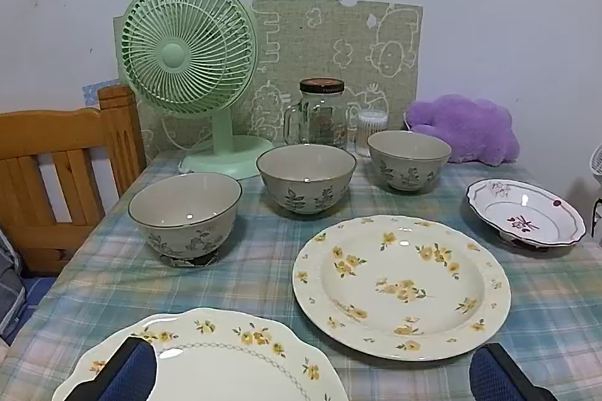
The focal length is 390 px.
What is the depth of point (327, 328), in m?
0.294
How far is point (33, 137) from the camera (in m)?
0.696
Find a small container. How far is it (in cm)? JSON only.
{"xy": [315, 120], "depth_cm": 59.6}
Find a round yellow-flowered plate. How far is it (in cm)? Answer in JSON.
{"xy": [395, 286], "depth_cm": 37.6}
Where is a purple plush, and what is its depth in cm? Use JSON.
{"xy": [475, 128], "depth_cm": 63.8}
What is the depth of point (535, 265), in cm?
40.9
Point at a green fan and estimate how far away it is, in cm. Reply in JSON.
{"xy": [187, 46], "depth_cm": 44.7}
